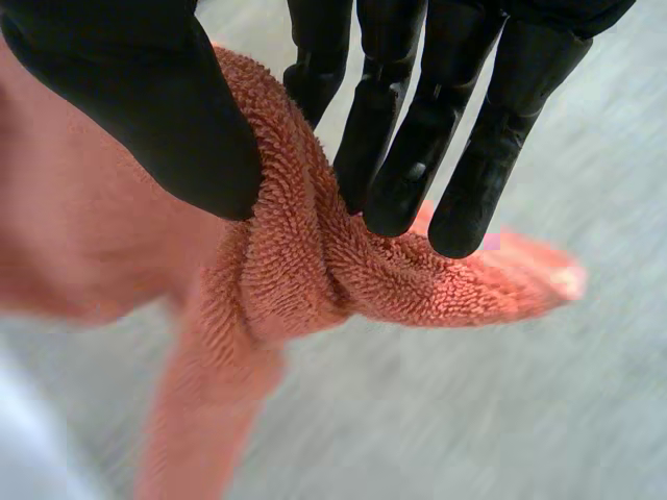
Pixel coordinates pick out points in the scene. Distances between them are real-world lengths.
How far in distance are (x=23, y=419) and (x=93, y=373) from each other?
0.331ft

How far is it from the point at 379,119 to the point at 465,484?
1.721 feet

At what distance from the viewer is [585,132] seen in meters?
0.65

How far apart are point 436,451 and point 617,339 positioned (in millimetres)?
284

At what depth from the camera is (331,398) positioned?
56.4 centimetres

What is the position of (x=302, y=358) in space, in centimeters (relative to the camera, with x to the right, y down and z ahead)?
(-3.9, 16.0, 58.7)

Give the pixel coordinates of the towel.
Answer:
[314, 261]

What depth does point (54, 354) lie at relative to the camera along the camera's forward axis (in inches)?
25.03

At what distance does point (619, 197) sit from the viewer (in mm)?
607

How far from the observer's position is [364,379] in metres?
0.57

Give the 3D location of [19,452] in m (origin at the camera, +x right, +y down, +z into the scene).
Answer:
(-0.398, 0.264, 0.521)

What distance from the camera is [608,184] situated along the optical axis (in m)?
0.62

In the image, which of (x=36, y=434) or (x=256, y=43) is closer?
(x=36, y=434)

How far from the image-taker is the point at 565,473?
1.639 ft

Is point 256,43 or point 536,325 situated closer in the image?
point 536,325

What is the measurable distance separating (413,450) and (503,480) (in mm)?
114

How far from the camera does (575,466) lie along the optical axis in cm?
50.1
